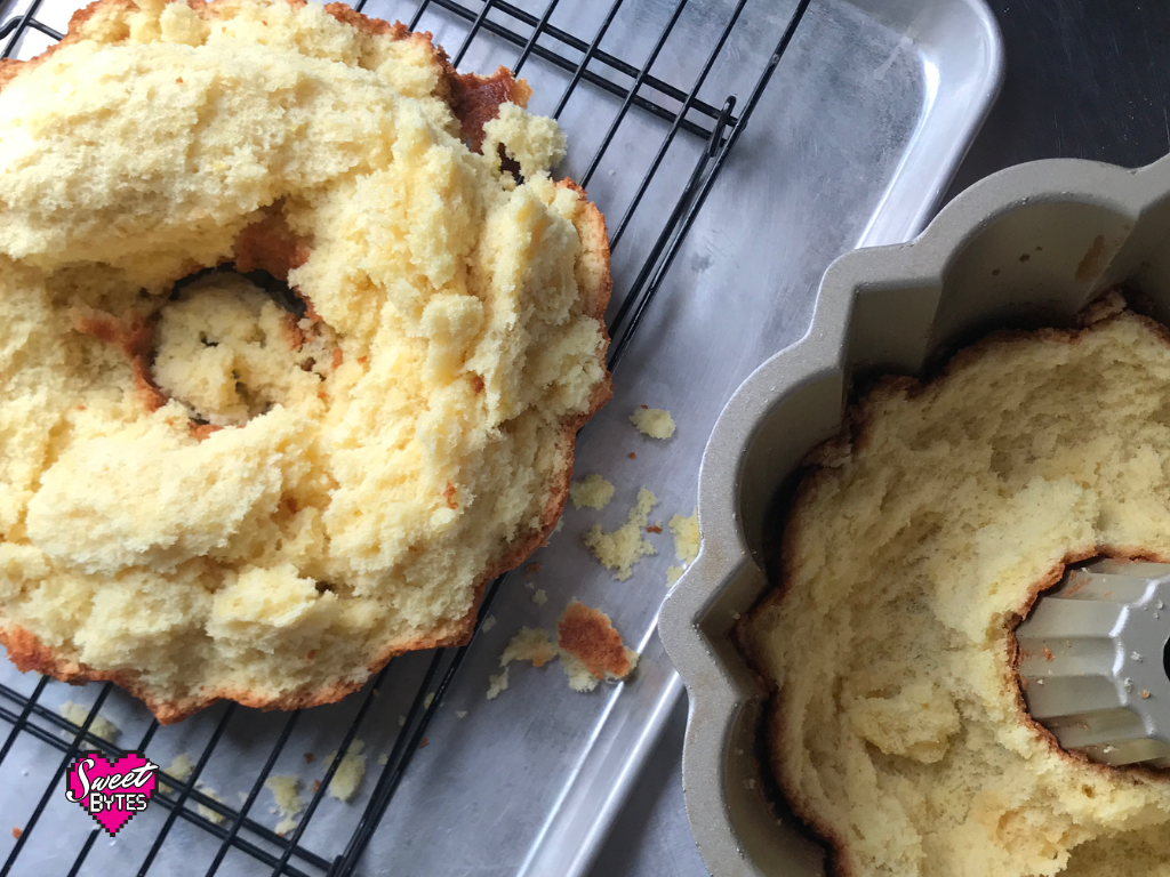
To grasp the broken cake piece at 591,648, the gripper must open about 21 mm.
The pale yellow cake crumb at 624,539 is roughly 23 mm across.
Measured from the camera, the broken cake piece at 591,648 is 392 mm away.
The depth of the pale yellow cake crumb at 624,539 is 397 mm.
